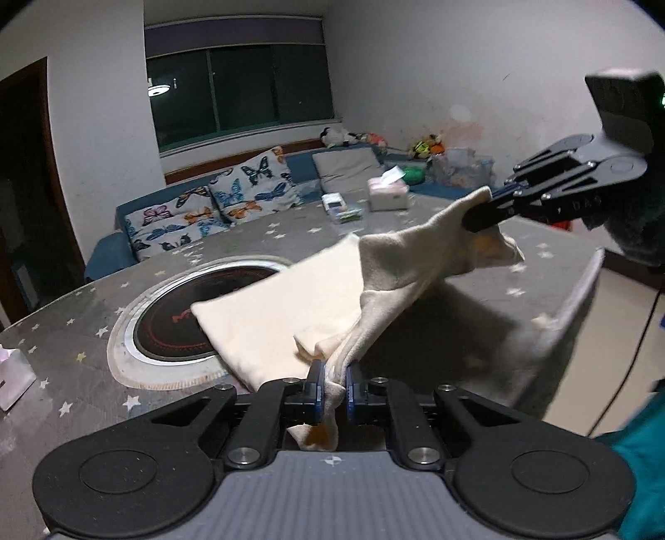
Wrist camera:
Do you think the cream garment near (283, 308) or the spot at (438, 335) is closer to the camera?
The spot at (438, 335).
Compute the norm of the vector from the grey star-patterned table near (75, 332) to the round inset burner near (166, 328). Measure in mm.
202 mm.
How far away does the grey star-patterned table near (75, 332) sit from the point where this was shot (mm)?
369 mm.
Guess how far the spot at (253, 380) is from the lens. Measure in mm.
242 mm.
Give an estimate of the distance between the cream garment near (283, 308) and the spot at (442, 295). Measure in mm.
183 mm.
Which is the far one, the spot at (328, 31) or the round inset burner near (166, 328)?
The spot at (328, 31).
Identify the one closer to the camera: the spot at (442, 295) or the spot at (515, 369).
The spot at (515, 369).
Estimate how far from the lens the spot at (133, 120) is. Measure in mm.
1547 mm.
